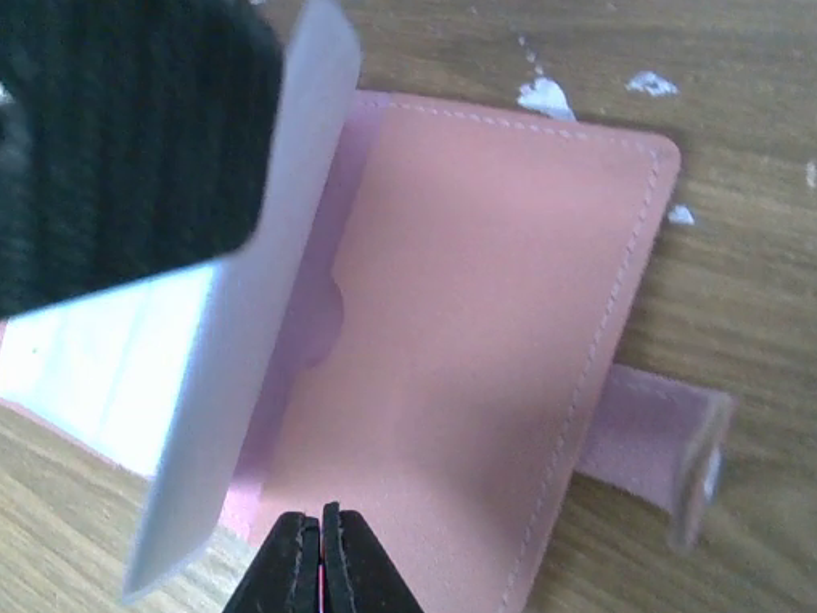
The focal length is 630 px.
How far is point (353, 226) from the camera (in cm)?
14.5
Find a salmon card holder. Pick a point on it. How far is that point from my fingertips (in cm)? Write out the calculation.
Where the fingertips would meet: pixel (320, 547), depth ≈ 9.6 cm
Salmon card holder: pixel (399, 356), depth ≈ 13.9 cm
Forward = object depth - fingertip depth = 13.9 - 9.6 = 4.3 cm
Right of the fingertips ≈ 1.7 cm
Down from the fingertips ≈ -2.7 cm
Total distance = √(forward² + right² + down²) = √(4.3² + 1.7² + (-2.7)²) = 5.4 cm
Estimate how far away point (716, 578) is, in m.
0.111
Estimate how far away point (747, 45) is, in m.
0.115
